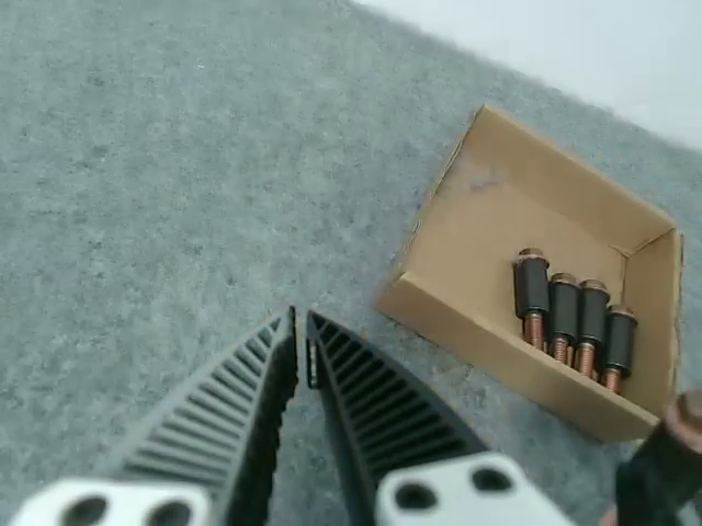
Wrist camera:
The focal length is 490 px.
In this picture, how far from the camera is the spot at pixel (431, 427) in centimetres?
8.9cm, roughly.
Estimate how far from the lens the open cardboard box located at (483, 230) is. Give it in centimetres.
About 34.2cm.
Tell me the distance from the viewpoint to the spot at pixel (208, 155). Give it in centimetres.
About 29.4cm from the camera.
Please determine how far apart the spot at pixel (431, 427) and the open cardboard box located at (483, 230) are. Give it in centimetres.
approx 27.0cm
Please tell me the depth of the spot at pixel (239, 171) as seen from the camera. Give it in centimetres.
Approximately 29.3cm.
